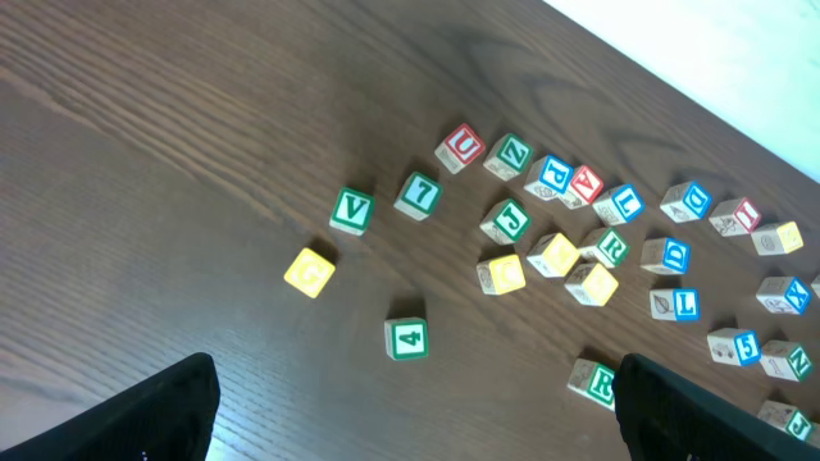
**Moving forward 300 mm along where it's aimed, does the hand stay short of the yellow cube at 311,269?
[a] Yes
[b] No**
b

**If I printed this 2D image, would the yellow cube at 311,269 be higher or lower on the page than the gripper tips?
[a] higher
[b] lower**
a

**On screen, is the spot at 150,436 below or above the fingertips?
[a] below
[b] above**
a

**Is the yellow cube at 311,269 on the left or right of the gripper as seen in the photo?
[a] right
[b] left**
b

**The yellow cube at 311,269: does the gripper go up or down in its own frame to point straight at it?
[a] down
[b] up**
a

